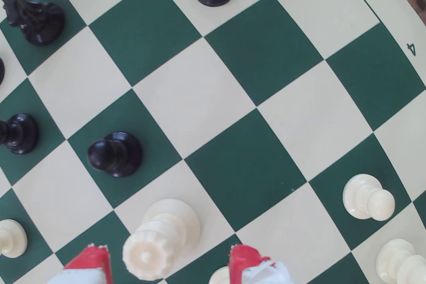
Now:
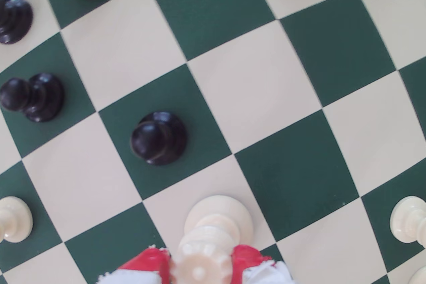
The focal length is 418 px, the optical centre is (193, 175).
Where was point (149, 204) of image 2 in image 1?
[119, 211]
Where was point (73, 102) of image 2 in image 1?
[47, 134]
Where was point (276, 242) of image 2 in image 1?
[235, 232]
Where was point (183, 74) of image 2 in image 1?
[130, 98]
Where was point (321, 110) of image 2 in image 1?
[256, 109]
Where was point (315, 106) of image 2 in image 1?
[250, 106]
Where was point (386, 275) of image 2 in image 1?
[350, 253]
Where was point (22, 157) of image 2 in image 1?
[11, 185]
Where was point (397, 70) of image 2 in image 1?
[324, 59]
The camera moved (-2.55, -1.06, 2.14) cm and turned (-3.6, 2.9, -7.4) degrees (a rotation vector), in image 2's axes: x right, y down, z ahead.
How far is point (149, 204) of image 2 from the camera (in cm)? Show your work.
Same point in image 1: (119, 211)
Lens distortion: small
Corrected for the turn = (119, 211) rotated by (3.6, -2.9, 7.4) degrees = (95, 174)
Disparity in x = 95 - 149 = -54 px
Pixels from centre = 95 - 193 = -98 px
Depth = (focal length * move right - pixels from centre * move ahead) / disparity = (418 * (-2.55) - (-98) * 2.14) / (-54) = (-1065.9 - (-209.72)) / (-54) = -856.18 / (-54) = 15.9 cm
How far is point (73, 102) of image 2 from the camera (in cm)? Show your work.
Same point in image 1: (47, 134)
Lens distortion: too large to triangulate
Depth by eye ≈ 14.9 cm
